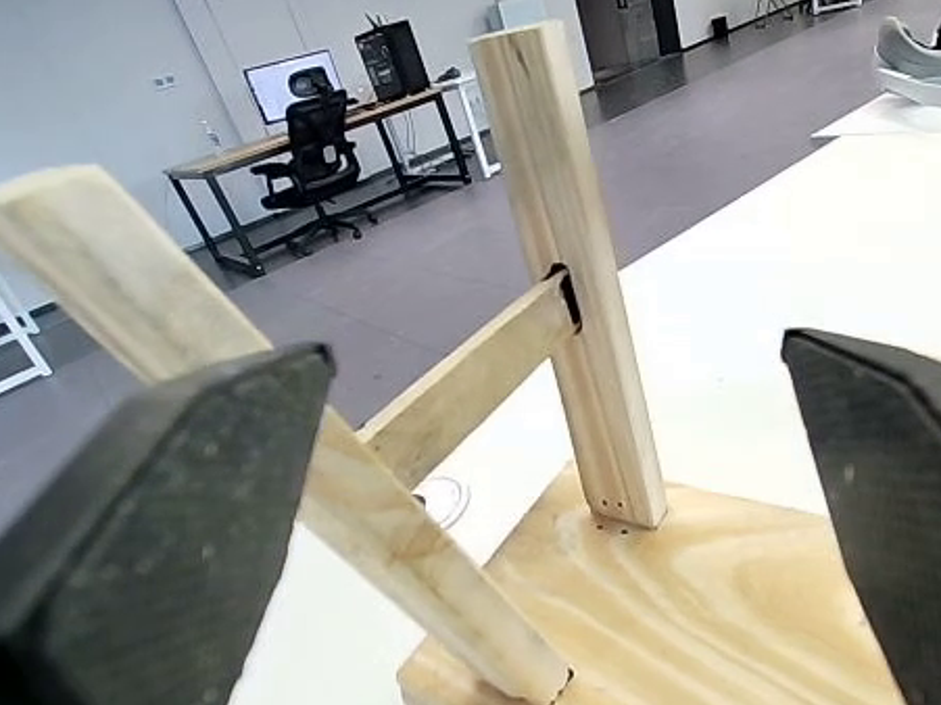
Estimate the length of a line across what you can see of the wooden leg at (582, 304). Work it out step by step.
Physical size: about 20.3 cm
Endpoints: (514, 29), (638, 525)
Apparent size = sqrt((638 - 514)^2 + (525 - 29)^2) = 511 px
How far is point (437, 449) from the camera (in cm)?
19.0
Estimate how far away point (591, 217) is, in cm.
21.9
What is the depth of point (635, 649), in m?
0.23
